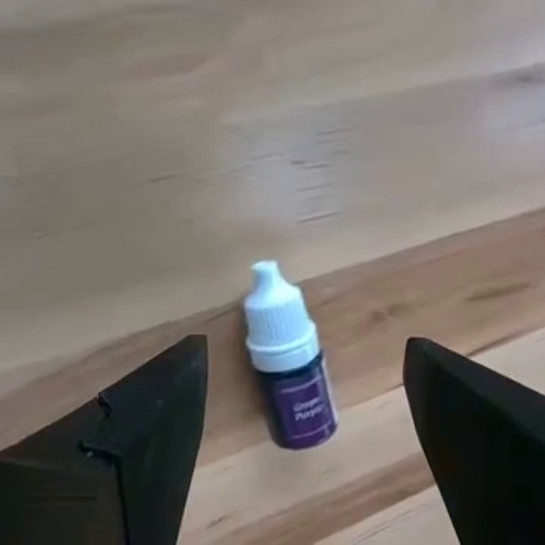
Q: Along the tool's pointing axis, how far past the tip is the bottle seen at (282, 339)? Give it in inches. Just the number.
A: 0.8
